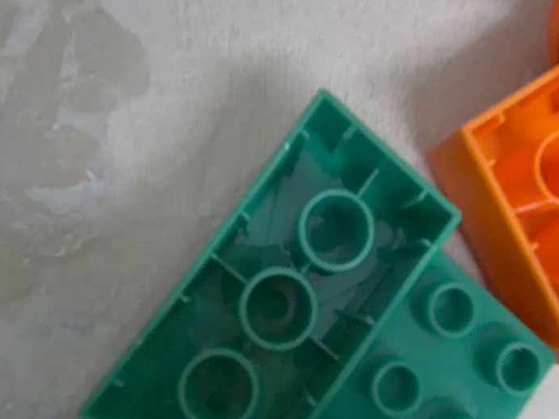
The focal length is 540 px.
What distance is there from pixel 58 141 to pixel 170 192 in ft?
0.074

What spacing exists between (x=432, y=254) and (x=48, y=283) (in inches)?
2.90

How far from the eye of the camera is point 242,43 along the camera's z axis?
0.387ft

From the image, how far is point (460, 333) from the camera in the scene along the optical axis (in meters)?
0.091

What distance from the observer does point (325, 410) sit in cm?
9.0

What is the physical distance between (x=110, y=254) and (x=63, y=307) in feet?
0.043

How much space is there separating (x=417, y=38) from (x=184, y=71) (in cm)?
4.9

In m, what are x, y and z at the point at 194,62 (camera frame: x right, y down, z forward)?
(-0.016, -0.027, 0.117)

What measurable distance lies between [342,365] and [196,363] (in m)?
0.024

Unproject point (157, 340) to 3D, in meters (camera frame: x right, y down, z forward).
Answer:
(-0.020, 0.021, 0.091)

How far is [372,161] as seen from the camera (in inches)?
3.70

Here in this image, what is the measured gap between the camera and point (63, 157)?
0.113m

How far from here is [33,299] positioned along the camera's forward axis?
0.358ft

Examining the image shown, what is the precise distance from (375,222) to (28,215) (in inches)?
2.62

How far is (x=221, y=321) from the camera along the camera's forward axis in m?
0.093

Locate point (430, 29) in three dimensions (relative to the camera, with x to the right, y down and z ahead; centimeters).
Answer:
(3.3, -3.5, 12.0)

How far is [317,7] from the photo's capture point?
0.120 metres

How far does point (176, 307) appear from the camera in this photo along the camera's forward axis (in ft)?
0.294
